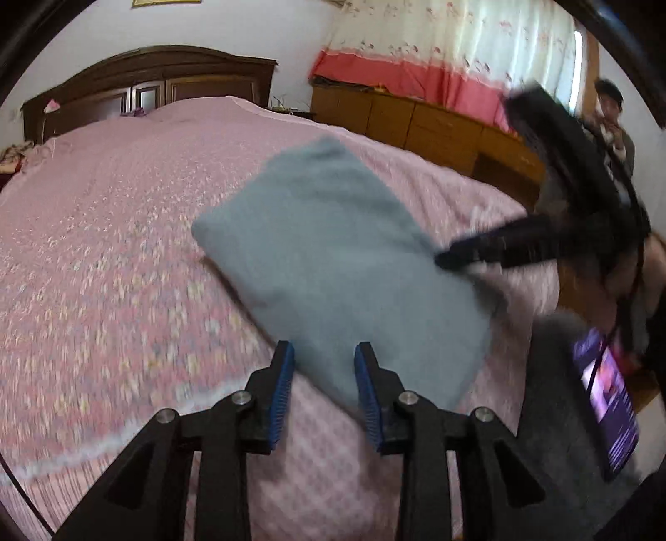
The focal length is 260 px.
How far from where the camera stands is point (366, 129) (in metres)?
1.848

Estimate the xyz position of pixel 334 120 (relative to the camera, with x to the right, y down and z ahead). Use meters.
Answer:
(0.100, -1.502, 2.035)

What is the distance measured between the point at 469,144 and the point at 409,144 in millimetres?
478

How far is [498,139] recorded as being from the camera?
45.86 inches

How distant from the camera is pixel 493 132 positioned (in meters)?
1.167

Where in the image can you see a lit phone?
(604, 395)

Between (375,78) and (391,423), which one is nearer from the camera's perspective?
(391,423)

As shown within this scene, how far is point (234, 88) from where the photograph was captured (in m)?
1.505

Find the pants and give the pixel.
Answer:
(333,258)

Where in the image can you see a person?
[612,121]

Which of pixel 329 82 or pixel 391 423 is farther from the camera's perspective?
pixel 329 82

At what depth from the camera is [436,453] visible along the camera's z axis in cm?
5.3

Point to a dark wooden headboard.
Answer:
(146, 79)

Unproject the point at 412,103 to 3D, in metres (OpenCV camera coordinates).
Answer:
(0.660, -1.338, 1.481)

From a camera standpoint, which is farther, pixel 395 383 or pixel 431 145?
pixel 431 145

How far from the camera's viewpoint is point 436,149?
1524 millimetres

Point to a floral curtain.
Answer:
[458,46]

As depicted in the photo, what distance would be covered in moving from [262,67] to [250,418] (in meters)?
2.427

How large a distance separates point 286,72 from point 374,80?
78.7 centimetres

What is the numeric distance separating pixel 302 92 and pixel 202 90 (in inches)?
38.58

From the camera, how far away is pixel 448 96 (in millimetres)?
1353

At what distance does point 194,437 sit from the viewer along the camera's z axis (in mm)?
60
